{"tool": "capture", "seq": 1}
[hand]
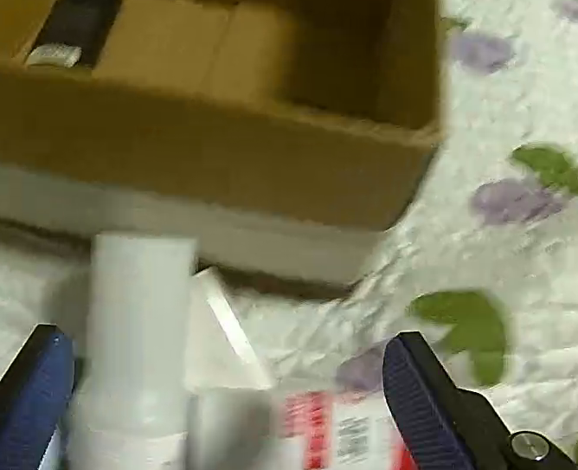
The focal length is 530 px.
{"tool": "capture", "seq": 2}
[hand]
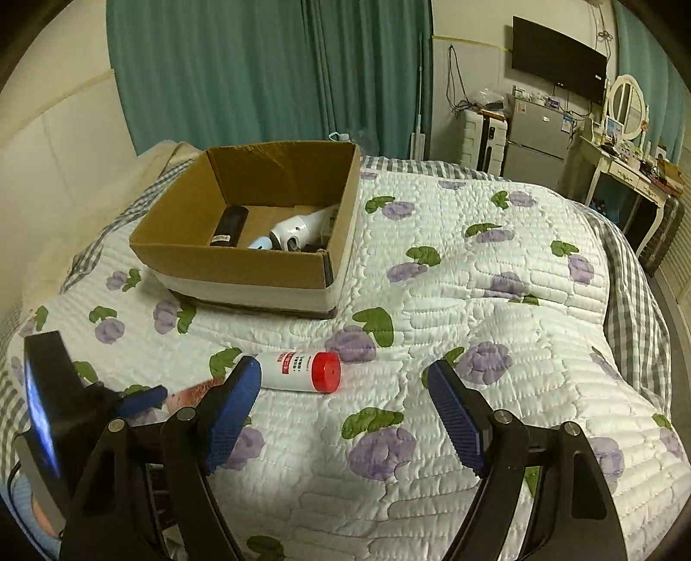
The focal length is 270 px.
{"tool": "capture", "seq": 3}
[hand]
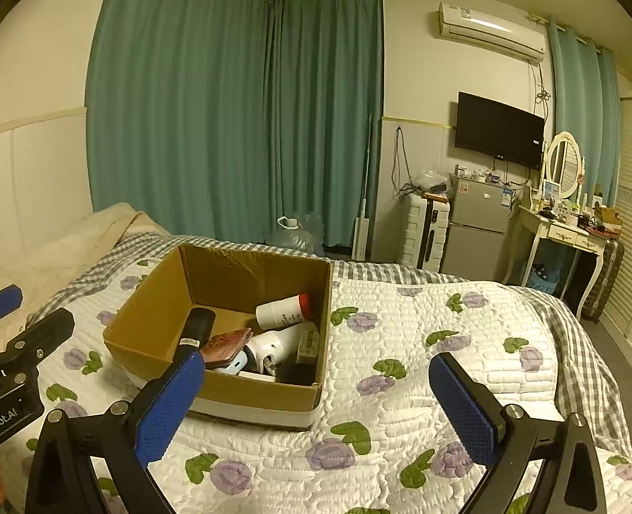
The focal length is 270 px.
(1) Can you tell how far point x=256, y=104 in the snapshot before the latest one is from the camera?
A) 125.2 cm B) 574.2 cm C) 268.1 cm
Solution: A
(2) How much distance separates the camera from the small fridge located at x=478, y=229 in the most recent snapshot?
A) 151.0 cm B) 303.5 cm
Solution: A
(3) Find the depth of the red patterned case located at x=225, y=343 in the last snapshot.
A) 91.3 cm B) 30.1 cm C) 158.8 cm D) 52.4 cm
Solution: B
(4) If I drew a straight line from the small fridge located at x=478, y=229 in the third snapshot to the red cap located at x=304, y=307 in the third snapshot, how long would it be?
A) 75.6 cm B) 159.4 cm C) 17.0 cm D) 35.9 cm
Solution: B
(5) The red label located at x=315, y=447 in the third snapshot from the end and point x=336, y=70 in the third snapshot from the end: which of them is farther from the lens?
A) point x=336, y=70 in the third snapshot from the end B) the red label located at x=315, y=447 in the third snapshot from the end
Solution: A
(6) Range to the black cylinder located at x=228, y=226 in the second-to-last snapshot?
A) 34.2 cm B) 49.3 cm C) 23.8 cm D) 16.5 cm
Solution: A
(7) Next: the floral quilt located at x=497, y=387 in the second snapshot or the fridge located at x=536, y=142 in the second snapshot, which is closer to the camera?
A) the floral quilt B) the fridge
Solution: A
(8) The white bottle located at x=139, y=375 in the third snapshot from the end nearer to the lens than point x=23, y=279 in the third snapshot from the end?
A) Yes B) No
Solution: A
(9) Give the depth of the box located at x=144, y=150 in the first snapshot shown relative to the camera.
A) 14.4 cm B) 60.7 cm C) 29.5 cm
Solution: A
